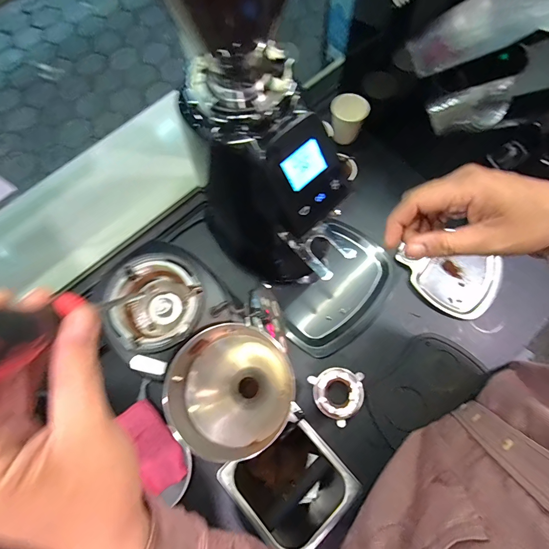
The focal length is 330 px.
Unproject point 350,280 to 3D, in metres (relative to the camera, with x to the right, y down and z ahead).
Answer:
(0.142, 0.010, 0.612)

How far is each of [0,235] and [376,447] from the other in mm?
828

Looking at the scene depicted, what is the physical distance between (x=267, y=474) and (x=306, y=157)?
1.794 ft

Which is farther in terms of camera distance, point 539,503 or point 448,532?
point 448,532

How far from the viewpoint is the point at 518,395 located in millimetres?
361

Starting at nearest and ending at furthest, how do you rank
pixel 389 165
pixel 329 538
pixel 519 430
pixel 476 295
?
pixel 519 430 < pixel 329 538 < pixel 476 295 < pixel 389 165

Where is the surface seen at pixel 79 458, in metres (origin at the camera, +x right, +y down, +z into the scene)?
(-0.099, 0.093, 0.166)

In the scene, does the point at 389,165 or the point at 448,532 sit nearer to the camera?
the point at 448,532

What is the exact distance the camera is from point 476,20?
441 mm

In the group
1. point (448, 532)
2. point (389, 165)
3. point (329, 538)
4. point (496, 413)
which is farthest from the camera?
point (389, 165)

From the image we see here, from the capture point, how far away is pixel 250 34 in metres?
0.28

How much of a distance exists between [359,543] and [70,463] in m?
0.34

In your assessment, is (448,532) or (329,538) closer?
(448,532)

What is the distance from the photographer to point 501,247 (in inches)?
10.13

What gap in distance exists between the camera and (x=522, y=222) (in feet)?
0.81

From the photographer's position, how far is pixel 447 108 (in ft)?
1.77

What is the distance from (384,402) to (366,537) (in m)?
0.22

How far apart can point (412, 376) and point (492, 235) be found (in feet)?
1.23

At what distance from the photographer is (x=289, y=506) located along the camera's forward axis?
1.906ft

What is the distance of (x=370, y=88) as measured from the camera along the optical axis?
68.2 cm

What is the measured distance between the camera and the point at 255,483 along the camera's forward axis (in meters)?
0.58

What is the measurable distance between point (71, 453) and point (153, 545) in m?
0.09

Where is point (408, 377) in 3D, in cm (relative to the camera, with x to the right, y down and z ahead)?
(22.9, 17.6, 56.2)
